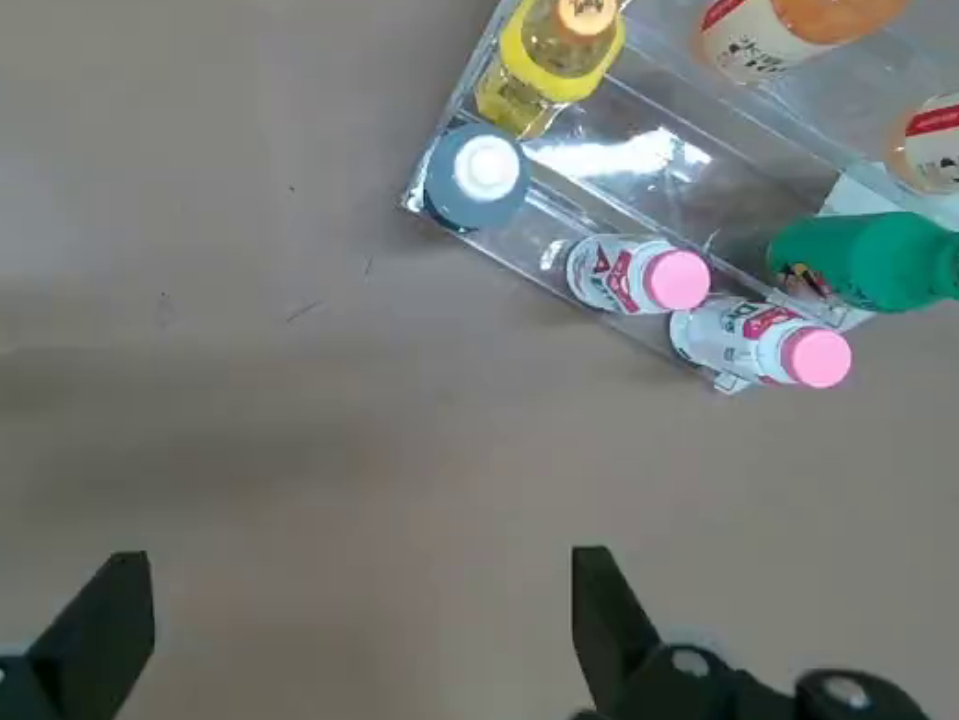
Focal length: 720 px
> What do the fingertips have to move, sideways, up/down and forward/back, to reach the paler yellow bottle at pixel [562, 37]?
(1) right by 8.4 cm, down by 16.2 cm, forward by 21.5 cm
(2) right by 8.4 cm, up by 16.2 cm, forward by 21.5 cm
(3) left by 8.4 cm, down by 16.2 cm, forward by 21.5 cm
(4) left by 8.4 cm, up by 16.2 cm, forward by 21.5 cm
(2)
> the move, not forward, that aims the claw at the small orange-brown cap at pixel [586, 6]?
(1) right by 9.3 cm, down by 17.4 cm
(2) left by 9.3 cm, up by 17.4 cm
(3) left by 9.3 cm, down by 17.4 cm
(4) right by 9.3 cm, up by 17.4 cm
(4)
> How far forward, along the gripper's axis, is the small orange-brown cap at pixel [586, 6] from the tips of the jaws?
(1) 20.4 cm
(2) 4.8 cm
(3) 9.9 cm
(4) 2.3 cm
(1)
